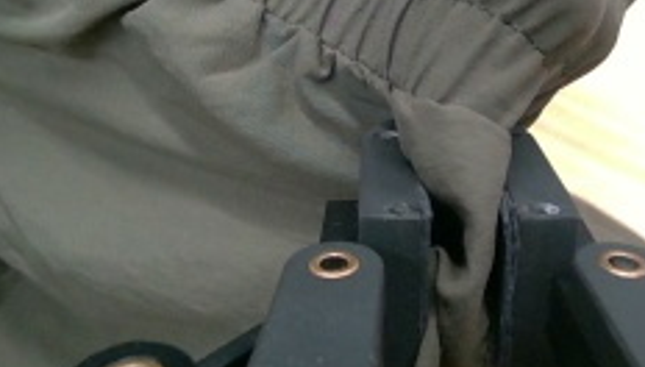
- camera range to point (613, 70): 27.4cm
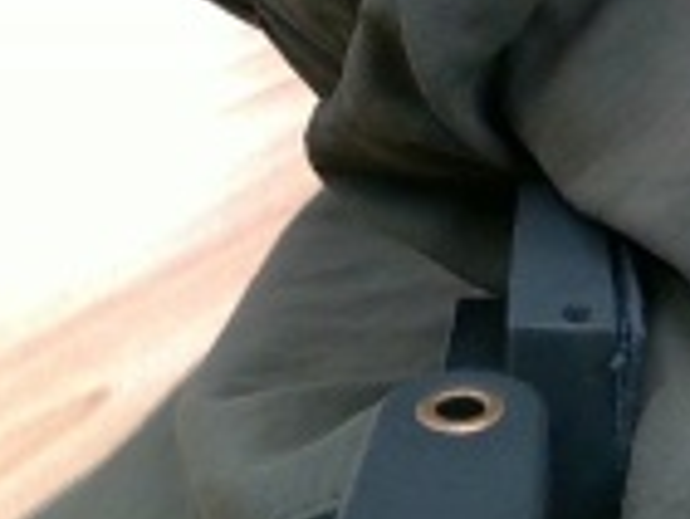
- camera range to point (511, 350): 7.9cm
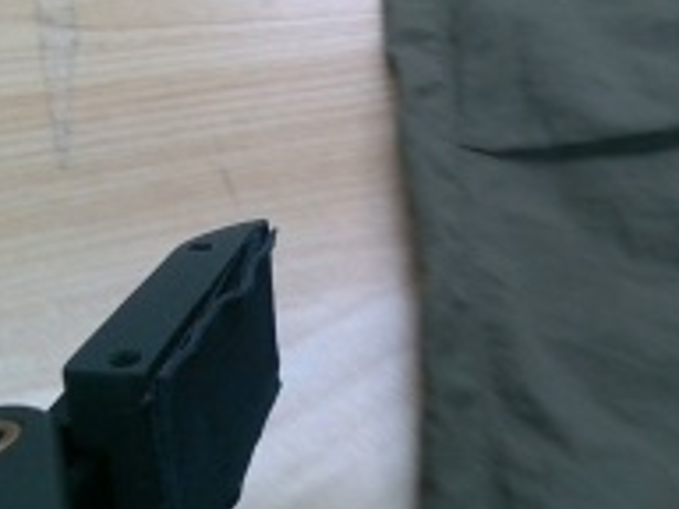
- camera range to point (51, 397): 16.7cm
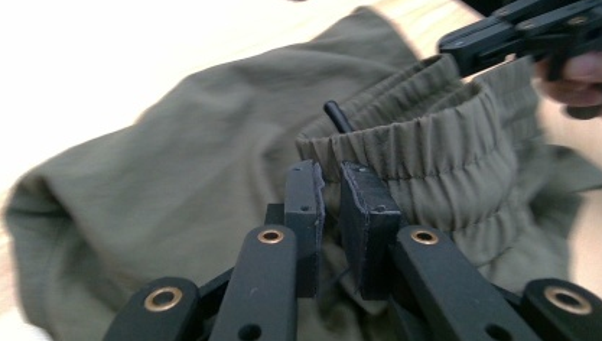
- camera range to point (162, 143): 16.3cm
